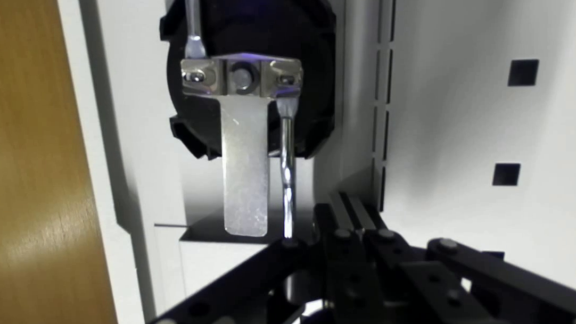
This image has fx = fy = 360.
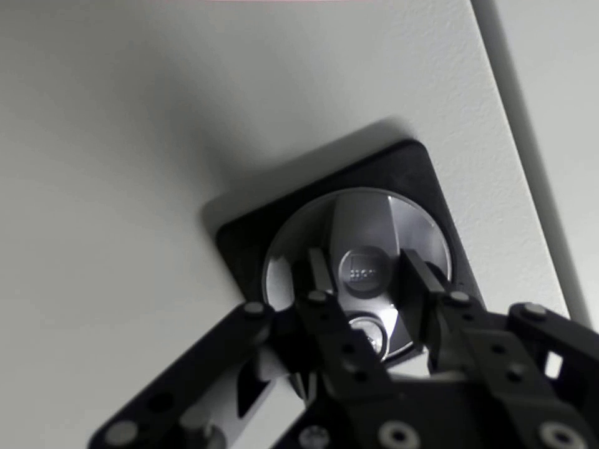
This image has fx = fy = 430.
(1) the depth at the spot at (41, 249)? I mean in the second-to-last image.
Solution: 1.24 meters
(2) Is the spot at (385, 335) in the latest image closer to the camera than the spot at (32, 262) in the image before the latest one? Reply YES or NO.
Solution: YES
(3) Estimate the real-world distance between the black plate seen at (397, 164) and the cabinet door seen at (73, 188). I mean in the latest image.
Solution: 0.12 meters
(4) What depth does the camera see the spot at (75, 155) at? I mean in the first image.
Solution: 1.16 meters
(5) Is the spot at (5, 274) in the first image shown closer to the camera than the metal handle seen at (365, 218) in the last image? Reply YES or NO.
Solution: NO
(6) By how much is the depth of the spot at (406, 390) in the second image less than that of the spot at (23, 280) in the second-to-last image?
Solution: 1.18 meters
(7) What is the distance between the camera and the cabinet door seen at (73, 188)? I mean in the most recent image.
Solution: 0.15 meters
